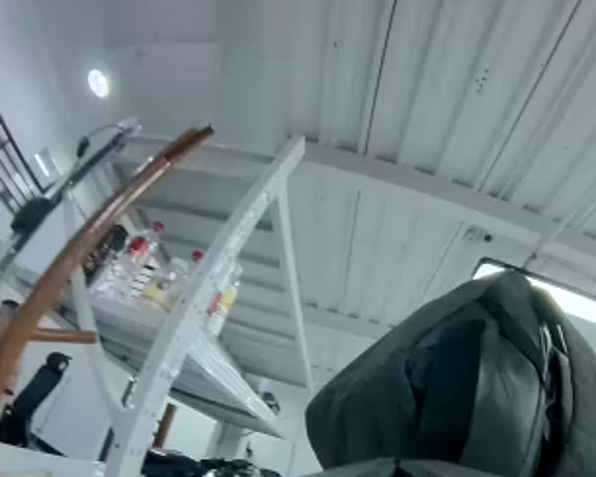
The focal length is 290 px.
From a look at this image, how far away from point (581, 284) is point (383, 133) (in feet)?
5.68

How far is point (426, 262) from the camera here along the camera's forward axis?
79.36 inches

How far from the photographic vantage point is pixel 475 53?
1.10 metres

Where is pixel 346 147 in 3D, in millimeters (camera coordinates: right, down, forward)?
(256, -519, 1705)

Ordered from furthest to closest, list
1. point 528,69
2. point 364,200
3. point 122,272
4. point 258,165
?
point 364,200 → point 528,69 → point 258,165 → point 122,272

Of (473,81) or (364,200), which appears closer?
(473,81)

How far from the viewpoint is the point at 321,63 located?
1.44 metres

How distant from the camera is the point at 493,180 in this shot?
4.648 ft

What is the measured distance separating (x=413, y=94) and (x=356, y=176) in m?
0.50

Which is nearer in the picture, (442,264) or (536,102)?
(536,102)

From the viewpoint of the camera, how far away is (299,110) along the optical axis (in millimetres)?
1662

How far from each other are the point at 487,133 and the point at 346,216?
1027 millimetres

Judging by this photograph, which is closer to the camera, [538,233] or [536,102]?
[536,102]

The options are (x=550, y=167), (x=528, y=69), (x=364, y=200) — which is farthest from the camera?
(x=364, y=200)

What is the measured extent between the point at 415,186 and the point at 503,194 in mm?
526

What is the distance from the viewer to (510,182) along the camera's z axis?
1.37 m

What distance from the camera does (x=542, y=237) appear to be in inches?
50.79

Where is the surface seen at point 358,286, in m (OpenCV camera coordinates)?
(0.510, 0.403, 2.510)

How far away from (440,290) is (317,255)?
104.0cm

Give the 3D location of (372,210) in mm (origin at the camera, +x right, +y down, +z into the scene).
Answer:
(466, -194, 1913)

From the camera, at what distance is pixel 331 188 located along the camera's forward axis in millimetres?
1935

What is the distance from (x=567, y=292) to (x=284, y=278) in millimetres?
1610

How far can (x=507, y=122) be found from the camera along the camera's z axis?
1200 millimetres
